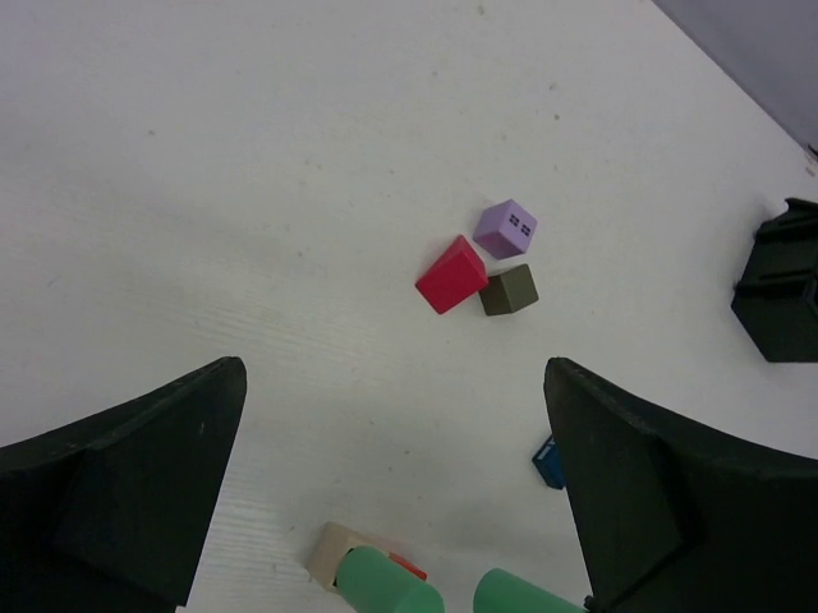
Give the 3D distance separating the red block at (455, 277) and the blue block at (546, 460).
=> 15.8 cm
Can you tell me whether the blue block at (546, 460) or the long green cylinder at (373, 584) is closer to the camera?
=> the long green cylinder
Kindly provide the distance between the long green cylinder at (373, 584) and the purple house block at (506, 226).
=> 23.7 cm
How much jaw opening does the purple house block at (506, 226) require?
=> 4.3 cm
